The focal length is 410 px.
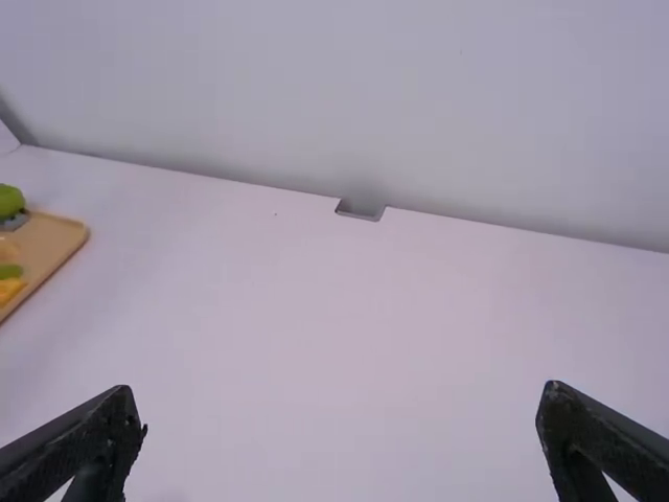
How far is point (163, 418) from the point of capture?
0.390 meters

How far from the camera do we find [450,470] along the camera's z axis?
1.066 ft

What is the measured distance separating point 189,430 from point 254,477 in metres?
0.080

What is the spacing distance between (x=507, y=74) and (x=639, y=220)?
216 mm

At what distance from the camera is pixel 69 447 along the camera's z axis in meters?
0.072

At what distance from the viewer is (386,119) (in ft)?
1.583

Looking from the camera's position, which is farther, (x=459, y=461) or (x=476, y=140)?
(x=476, y=140)

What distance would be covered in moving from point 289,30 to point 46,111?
569 millimetres

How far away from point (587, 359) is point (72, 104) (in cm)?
84.2

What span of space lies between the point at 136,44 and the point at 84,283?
1.082 ft

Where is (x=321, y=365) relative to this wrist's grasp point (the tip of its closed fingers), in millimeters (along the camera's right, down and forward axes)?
(-15, 73, 308)

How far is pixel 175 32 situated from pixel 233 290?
13.20 inches

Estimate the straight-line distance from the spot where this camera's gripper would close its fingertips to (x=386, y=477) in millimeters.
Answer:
277

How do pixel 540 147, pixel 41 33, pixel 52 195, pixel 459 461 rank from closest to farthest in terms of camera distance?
pixel 459 461 < pixel 540 147 < pixel 41 33 < pixel 52 195

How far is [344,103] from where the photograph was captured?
0.489 metres

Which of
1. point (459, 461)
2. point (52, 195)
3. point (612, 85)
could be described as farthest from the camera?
point (52, 195)

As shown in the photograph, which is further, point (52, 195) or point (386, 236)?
point (52, 195)

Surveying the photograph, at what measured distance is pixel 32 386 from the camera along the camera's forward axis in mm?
435

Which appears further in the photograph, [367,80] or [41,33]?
[41,33]

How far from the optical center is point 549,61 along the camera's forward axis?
36.9cm

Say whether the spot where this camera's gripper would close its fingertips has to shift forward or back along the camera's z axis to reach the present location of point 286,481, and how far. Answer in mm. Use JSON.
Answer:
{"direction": "forward", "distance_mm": 243}

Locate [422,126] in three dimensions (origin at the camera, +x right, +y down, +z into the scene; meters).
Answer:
(0.100, -0.149, 0.468)

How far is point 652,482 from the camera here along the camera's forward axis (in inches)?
2.41

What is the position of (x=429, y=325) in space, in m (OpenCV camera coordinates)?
(0.094, 0.071, 0.415)

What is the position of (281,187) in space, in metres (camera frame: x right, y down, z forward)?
(-0.084, -0.106, 0.638)

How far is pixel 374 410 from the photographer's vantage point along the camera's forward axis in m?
0.366

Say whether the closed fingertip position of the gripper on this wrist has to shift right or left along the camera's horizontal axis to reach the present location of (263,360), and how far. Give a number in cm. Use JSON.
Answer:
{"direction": "left", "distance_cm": 7.4}
